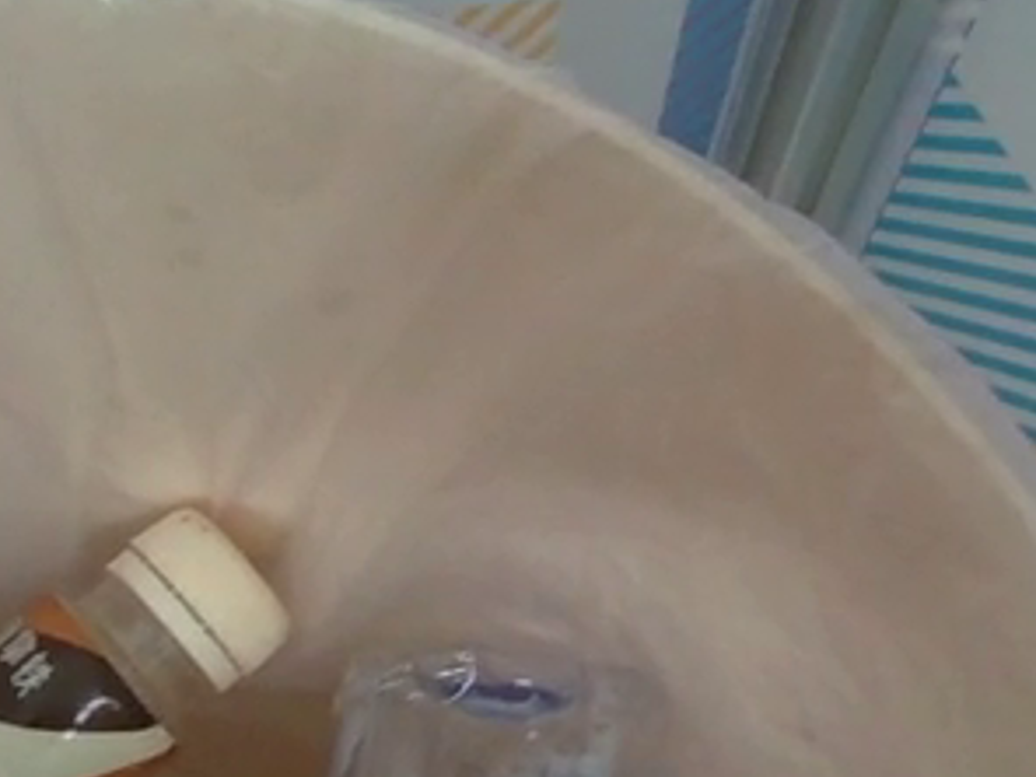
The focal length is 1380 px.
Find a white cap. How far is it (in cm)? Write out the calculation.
Location: (176, 565)
Opposite edges: (146, 530), (264, 660)
Span in the image = √((264 - 146)² + (660 - 530)²) = 176 px
Real span ≈ 3.2 cm
Distance from the camera = focal length × real span / span in the image = 1380 × 3.2 / 176 = 25.1 cm
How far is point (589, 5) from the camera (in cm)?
35.9
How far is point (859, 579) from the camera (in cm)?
16.9
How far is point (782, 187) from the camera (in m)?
0.422
